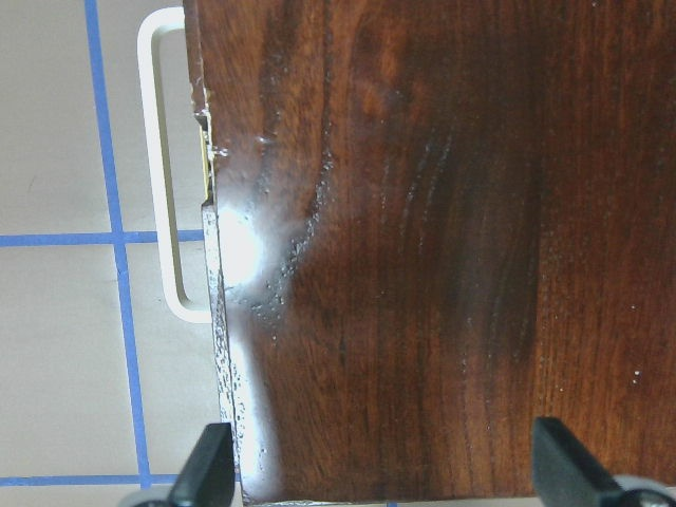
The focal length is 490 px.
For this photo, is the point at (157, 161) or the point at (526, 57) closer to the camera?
The point at (526, 57) is nearer.
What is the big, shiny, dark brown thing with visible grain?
A wooden panel
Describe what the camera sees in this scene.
A glossy dark brown wooden panel fills most of the view, with light glinting off its left edge. Beside it is a pale surface marked with crossing blue lines, and a rounded white frame or loop is partly covered by the panel. Two dark gripper fingers show at the bottom of the photo.
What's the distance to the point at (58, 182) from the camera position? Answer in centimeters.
I'd estimate 42.3cm.
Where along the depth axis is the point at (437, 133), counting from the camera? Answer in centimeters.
Roughly 21.0cm from the viewpoint.
